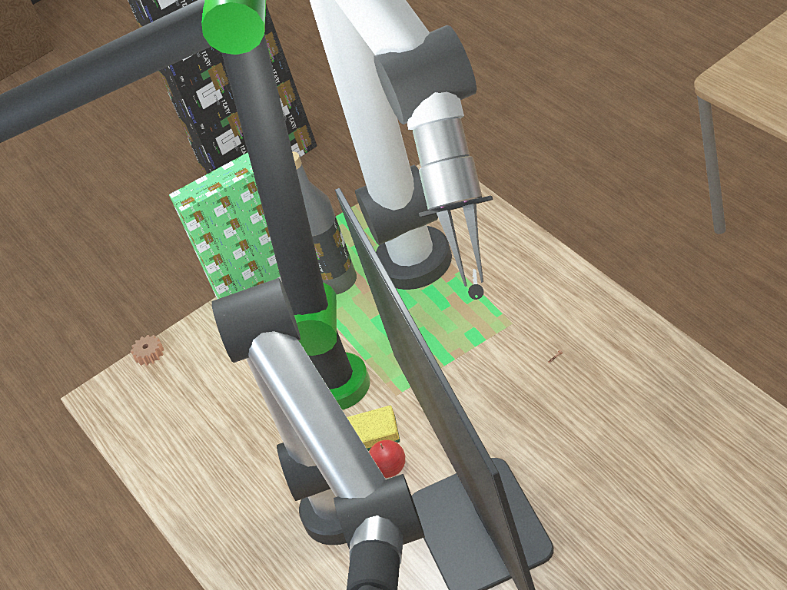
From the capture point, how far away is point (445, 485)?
7.856 ft

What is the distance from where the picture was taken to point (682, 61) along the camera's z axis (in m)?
4.199

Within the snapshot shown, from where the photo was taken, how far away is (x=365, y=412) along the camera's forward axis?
251.7cm

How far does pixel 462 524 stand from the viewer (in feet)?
7.658

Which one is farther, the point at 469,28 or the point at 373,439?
the point at 469,28

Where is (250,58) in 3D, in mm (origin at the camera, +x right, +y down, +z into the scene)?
(-195, -323, 2081)

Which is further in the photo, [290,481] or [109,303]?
[109,303]

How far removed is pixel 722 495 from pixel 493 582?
0.365 meters

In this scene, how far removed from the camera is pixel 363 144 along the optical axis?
8.167 feet

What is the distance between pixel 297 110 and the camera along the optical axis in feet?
13.824

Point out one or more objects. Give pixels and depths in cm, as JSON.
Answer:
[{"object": "key", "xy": [475, 288], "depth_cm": 216.0}, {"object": "monitor", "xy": [446, 497], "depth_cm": 237.7}]

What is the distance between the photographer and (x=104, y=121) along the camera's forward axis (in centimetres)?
465.8

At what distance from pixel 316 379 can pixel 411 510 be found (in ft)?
0.737

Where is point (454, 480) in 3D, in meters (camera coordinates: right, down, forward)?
(0.096, 0.292, 2.396)

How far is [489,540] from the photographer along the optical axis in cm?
230.2

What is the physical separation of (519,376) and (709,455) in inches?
14.06

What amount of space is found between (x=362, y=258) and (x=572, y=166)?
6.066 feet

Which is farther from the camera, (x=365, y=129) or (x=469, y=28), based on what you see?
(x=469, y=28)
